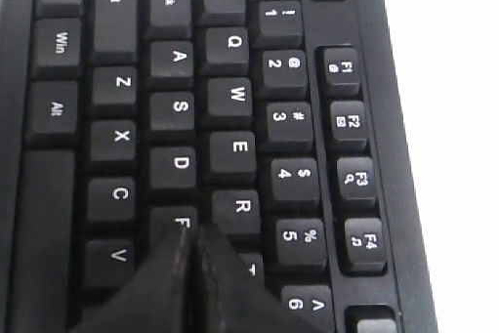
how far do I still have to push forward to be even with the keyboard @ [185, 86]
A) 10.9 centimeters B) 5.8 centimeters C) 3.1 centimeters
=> B
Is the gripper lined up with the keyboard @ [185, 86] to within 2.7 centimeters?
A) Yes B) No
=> B
